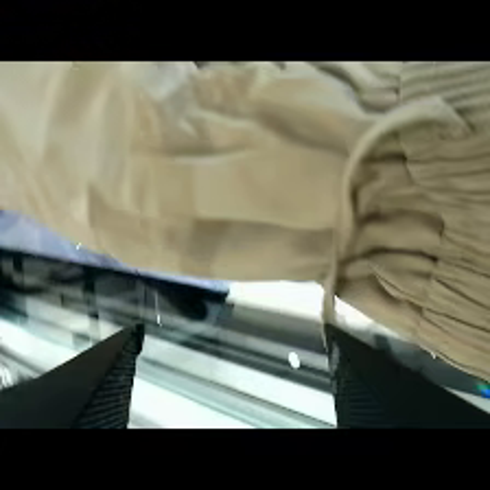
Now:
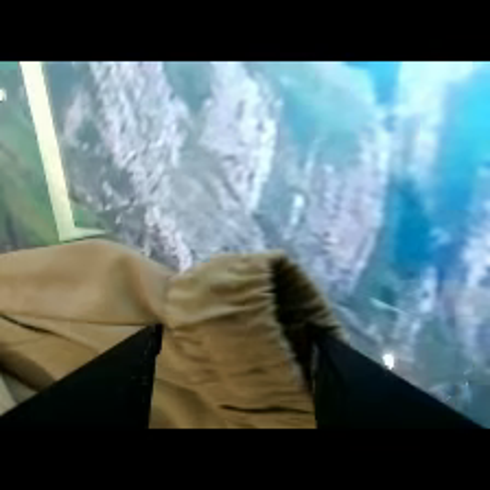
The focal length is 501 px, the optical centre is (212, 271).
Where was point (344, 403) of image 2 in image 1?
on the gripper
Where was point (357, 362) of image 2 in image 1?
on the gripper
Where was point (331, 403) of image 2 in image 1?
on the gripper
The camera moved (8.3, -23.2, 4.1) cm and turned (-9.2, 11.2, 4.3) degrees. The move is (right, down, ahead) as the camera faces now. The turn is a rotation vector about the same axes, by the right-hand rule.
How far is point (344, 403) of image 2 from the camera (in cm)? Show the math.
Same point in image 1: it moves with the camera, so can't triangulate
Depth ≈ 12.6 cm
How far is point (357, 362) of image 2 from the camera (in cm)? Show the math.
Same point in image 1: it moves with the camera, so can't triangulate
Depth ≈ 13.4 cm
